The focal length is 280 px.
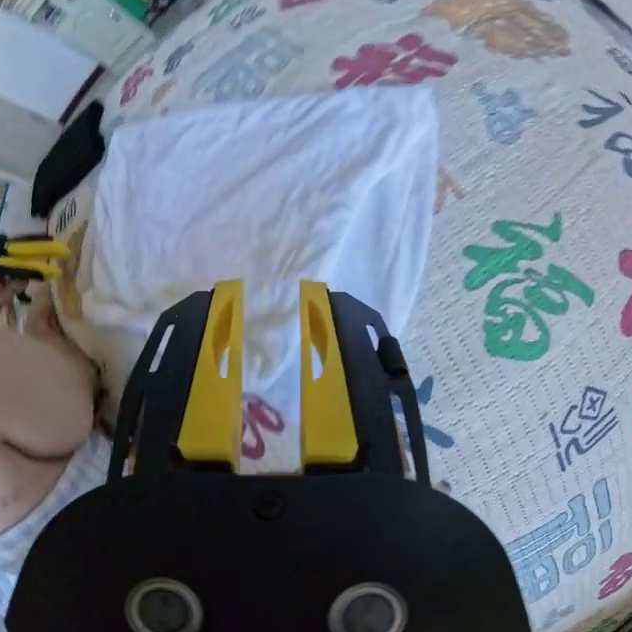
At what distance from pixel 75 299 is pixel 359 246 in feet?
1.646

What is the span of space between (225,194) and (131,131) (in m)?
0.293

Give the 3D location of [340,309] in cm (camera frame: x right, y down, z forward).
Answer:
(0.9, -0.2, 10.0)

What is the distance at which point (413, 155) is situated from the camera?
8.32 inches

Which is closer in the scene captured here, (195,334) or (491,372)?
(195,334)

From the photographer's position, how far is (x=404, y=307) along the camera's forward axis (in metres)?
0.214

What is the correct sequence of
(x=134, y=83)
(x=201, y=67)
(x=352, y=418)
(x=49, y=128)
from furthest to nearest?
(x=49, y=128) → (x=134, y=83) → (x=201, y=67) → (x=352, y=418)

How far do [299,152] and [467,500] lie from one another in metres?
0.345

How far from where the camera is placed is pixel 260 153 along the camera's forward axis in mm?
260

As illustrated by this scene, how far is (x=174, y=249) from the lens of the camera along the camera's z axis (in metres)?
0.290

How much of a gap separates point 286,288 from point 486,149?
0.217m

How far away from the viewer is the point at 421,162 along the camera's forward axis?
0.210m

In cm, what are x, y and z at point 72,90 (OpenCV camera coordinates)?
(-207.0, -196.4, 129.8)

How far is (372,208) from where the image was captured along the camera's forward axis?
0.724ft

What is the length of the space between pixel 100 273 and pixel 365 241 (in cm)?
39.2

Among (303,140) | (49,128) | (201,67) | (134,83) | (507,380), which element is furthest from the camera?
(49,128)

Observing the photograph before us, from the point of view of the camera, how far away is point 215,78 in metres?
0.291

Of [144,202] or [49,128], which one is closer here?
[144,202]

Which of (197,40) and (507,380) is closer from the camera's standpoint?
(507,380)

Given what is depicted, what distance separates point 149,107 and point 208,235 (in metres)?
0.326

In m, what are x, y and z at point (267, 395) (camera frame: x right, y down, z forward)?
(-0.043, 0.073, 0.248)

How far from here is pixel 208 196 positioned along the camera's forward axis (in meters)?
0.278

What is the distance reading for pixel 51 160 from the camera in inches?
16.16
